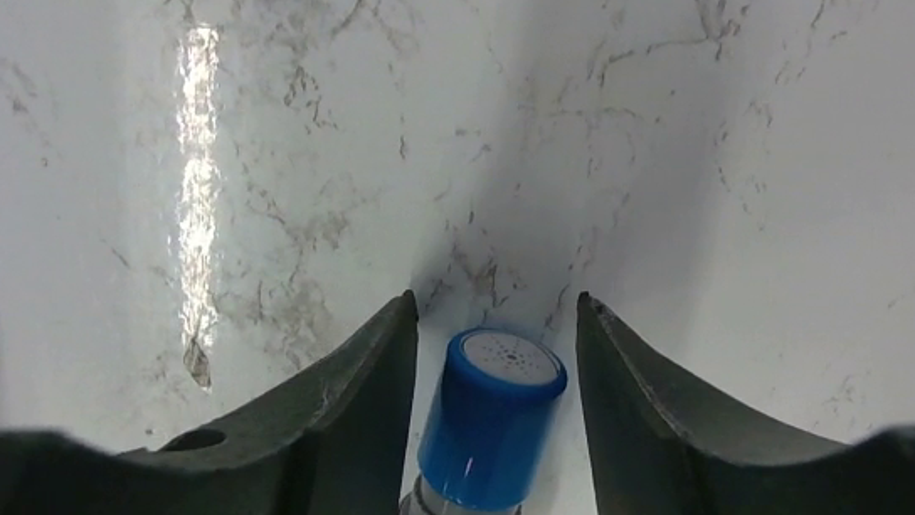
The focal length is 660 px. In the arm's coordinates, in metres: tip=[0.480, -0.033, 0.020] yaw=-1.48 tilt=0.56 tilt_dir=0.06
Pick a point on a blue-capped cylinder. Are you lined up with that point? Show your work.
Blue-capped cylinder: pixel (503, 382)
Where the gripper would land: (494, 315)
Gap right in the image ~ 0.001 m
Gap up in the image ~ -0.004 m
Image right, in the arm's axes = (cos(yaw), sin(yaw)) = (cos(-1.48), sin(-1.48)) = (0.091, -0.996)
Image up, in the arm's axes = (-sin(yaw), cos(yaw)) = (0.996, 0.091)
Move = gap right * image right + gap up * image up = 0.001 * (0.091, -0.996) + (-0.004) * (0.996, 0.091) = (-0.004, -0.001) m
Target = tip + move = (0.480, -0.033) + (-0.004, -0.001) = (0.476, -0.034) m
Length of the move = sqrt((-0.004)**2 + (-0.001)**2) = 0.004 m
Lined up (within 0.02 m)? 0.004 < 0.02, so yes
